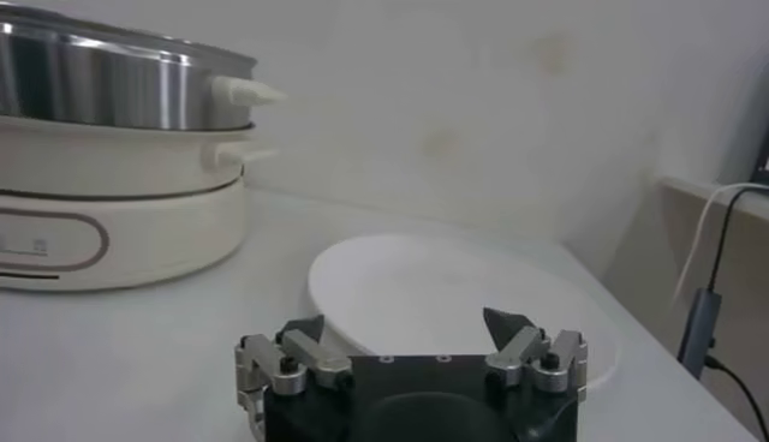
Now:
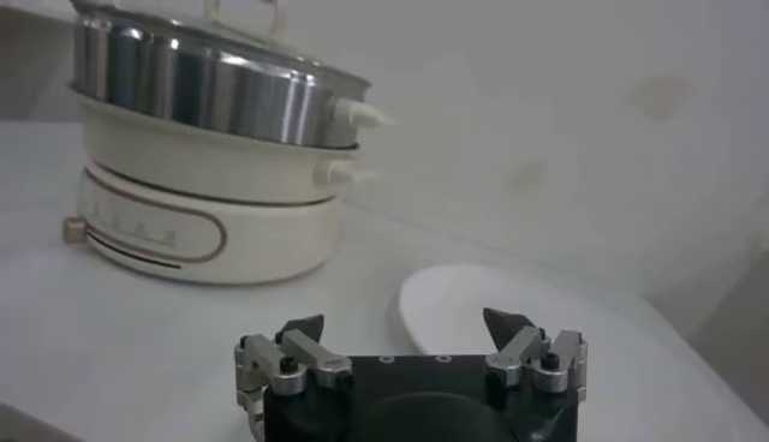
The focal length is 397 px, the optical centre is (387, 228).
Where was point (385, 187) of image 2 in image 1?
[302, 171]
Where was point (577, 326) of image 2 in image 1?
[492, 282]
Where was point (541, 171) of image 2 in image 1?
[452, 139]
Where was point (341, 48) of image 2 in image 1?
[238, 29]
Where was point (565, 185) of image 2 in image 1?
[476, 150]
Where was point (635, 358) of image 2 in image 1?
[543, 304]
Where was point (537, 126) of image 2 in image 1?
[444, 95]
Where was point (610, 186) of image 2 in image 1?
[518, 147]
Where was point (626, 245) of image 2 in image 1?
[538, 202]
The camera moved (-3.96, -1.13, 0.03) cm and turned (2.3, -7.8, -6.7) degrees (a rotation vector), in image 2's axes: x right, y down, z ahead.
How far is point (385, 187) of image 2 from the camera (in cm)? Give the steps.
Same point in image 1: (302, 171)
Lens distortion: small
Corrected for the turn = (302, 171) rotated by (-2.3, 7.8, 6.7) degrees = (364, 182)
Disparity in x = 364 - 385 = -21 px
Pixels from centre = 364 - 387 = -23 px
Depth = (focal length * move right - pixels from centre * move ahead) / disparity = (397 * (-3.96) - (-23) * 0.03) / (-21) = (-1572.12 - (-0.69)) / (-21) = -1571.43 / (-21) = 74.8 cm
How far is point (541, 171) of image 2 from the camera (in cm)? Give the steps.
Same point in image 1: (452, 139)
Lens distortion: small
Corrected for the turn = (452, 139) rotated by (-2.3, 7.8, 6.7) degrees = (518, 164)
Disparity in x = 518 - 541 = -23 px
Pixels from centre = 518 - 387 = 131 px
Depth = (focal length * move right - pixels from centre * move ahead) / disparity = (397 * (-3.96) - 131 * 0.03) / (-23) = (-1572.12 - 3.93) / (-23) = -1576.05 / (-23) = 68.5 cm
